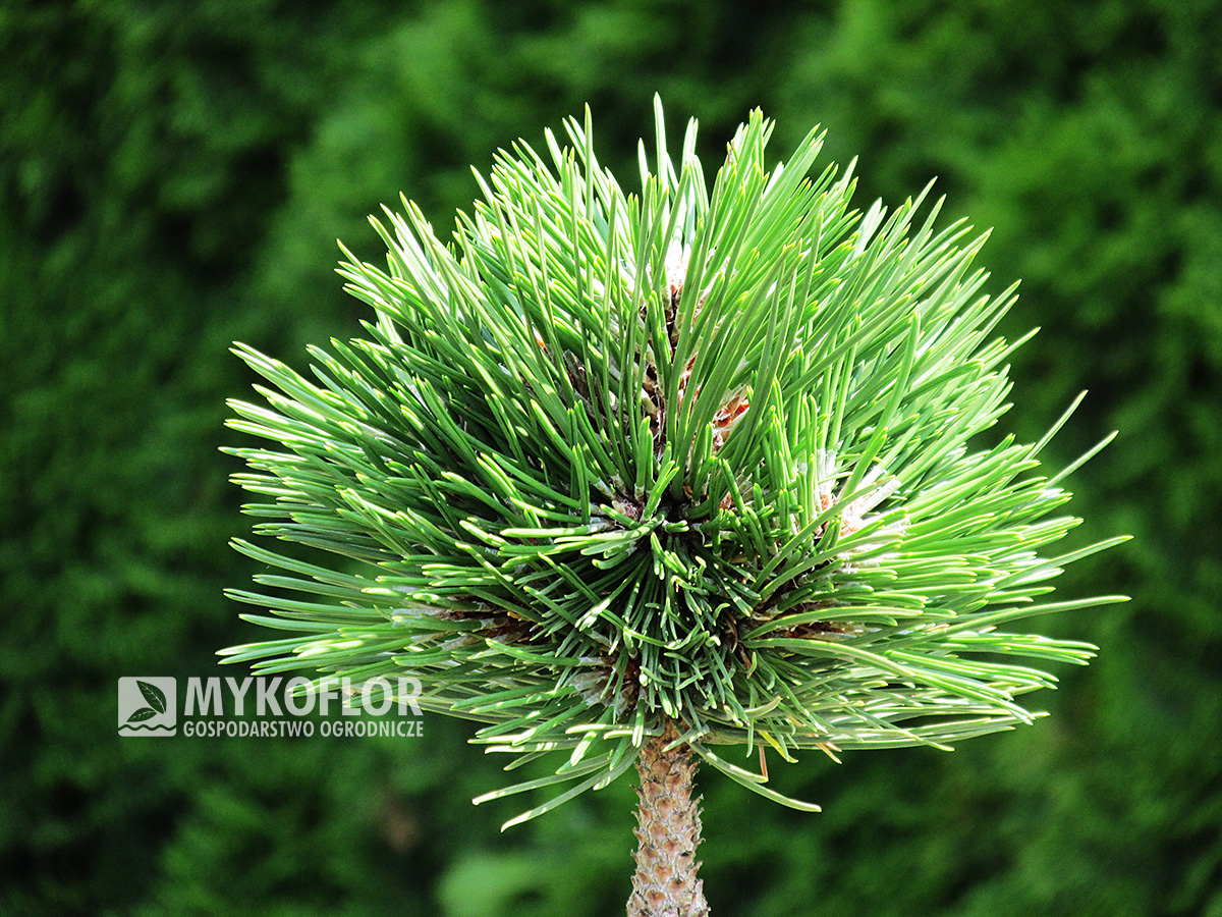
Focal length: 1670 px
object width the pine tree crown = 20.0 centimeters.
